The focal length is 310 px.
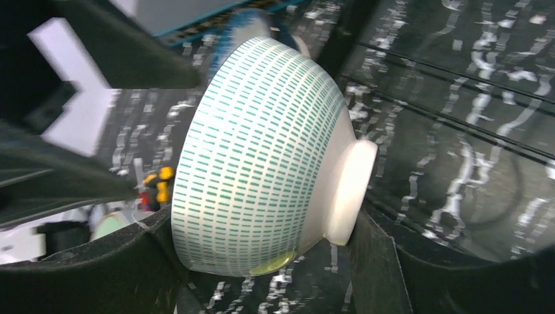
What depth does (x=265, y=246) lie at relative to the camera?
10.8 cm

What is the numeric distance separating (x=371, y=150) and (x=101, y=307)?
0.320 feet

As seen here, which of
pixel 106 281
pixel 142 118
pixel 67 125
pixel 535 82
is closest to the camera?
pixel 106 281

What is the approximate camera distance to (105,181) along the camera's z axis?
0.451ft

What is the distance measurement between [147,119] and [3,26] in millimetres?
456

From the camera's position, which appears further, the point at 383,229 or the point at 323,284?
the point at 323,284

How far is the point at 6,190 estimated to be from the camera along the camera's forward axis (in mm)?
148

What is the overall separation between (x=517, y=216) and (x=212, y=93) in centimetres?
26.0

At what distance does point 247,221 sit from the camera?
0.102 m

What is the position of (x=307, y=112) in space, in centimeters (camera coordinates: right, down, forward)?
(1.0, -1.5, 10.7)

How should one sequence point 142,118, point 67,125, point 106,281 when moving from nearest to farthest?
point 106,281 → point 142,118 → point 67,125

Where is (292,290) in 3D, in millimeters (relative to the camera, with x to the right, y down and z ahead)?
(17, 152, 350)

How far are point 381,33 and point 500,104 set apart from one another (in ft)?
0.466

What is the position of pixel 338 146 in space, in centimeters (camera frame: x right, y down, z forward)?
(2.3, -0.4, 11.5)

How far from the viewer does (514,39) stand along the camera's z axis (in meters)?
0.260

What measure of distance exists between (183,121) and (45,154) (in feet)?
1.358

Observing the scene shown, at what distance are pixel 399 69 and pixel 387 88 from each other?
0.022 meters

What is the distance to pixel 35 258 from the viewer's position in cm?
42.8

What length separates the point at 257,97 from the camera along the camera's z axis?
10.3cm

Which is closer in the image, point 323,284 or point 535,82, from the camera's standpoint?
point 535,82

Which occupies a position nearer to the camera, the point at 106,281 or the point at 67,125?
the point at 106,281

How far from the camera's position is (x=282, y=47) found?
0.403 ft

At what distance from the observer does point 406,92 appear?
1.016ft
